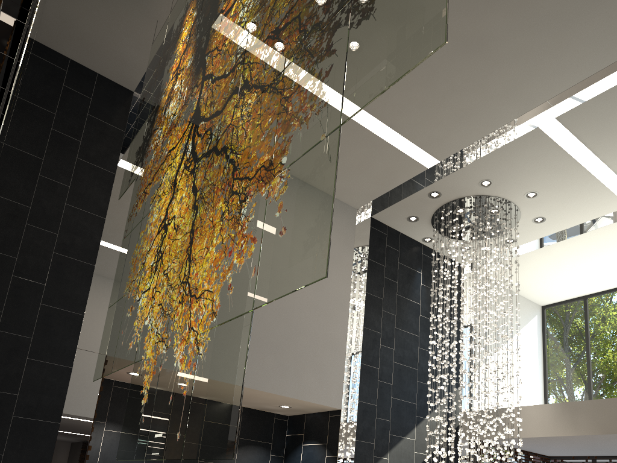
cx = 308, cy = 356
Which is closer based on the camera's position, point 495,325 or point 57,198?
point 57,198

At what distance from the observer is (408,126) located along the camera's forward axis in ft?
20.4

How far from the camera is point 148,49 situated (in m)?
5.47

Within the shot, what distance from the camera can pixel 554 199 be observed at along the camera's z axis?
24.0 ft

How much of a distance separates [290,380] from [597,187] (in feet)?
15.9

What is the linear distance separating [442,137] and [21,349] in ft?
17.3

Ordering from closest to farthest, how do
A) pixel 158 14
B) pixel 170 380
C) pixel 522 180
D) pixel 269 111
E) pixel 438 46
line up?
pixel 438 46 < pixel 269 111 < pixel 170 380 < pixel 158 14 < pixel 522 180

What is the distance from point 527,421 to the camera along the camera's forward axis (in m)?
8.11

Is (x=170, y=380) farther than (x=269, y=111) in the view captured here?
Yes

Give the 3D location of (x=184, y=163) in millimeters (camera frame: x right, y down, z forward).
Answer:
(-759, -1181, 3184)

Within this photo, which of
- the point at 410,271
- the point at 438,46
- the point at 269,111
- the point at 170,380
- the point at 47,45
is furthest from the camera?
the point at 410,271

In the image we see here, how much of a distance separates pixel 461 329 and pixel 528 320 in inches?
166

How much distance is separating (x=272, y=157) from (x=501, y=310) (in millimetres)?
8743

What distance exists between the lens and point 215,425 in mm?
2013

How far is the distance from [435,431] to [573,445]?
285cm

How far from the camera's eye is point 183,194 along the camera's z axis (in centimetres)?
305

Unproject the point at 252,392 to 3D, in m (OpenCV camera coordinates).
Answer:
(-0.72, 0.45, 6.60)

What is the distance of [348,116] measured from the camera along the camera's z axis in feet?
5.76

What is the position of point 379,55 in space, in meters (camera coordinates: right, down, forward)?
(0.23, -0.97, 1.69)

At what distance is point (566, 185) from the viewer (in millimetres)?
7001

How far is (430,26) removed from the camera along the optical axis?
1.50 m

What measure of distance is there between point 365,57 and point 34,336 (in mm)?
4408

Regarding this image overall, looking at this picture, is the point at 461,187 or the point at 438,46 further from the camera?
the point at 461,187
